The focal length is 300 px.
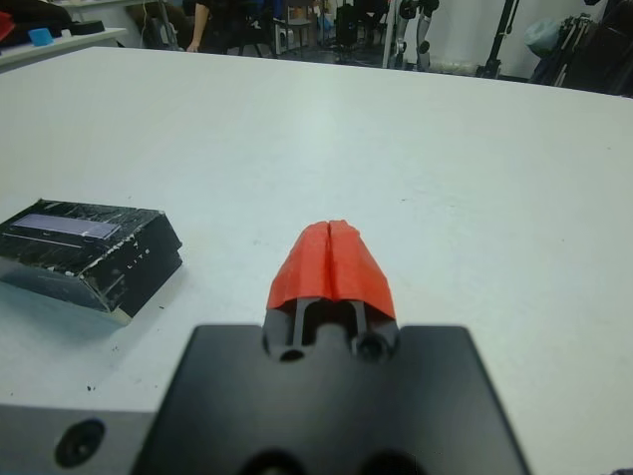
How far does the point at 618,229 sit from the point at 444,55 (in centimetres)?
348.2

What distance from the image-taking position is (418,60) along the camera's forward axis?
291.1 centimetres

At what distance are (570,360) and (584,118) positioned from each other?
0.46 m

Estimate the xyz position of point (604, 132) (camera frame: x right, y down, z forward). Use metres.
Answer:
(0.377, -0.138, 0.377)

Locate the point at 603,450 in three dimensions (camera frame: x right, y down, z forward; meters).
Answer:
(0.112, 0.083, 0.103)

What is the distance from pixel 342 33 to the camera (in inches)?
136.37

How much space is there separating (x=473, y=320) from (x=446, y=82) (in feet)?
1.78

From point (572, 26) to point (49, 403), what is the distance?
10.823ft

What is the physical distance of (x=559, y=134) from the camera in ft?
1.21

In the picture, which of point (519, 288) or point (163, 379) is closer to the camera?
point (163, 379)

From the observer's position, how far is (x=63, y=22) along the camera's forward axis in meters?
0.98

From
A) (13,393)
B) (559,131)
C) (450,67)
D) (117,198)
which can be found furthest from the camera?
(450,67)

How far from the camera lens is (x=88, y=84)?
0.54 m

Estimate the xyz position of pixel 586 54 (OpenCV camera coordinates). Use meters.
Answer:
(1.278, -0.868, 1.376)

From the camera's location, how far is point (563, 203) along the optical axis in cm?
24.2

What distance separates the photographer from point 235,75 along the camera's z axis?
581 mm

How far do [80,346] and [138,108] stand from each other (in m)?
0.40

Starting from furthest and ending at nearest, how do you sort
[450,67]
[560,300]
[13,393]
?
[450,67] > [560,300] > [13,393]

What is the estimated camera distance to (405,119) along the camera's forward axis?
1.337ft

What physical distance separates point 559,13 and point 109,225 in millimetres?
3573

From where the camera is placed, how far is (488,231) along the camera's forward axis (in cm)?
21.3

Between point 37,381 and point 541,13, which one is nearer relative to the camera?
point 37,381
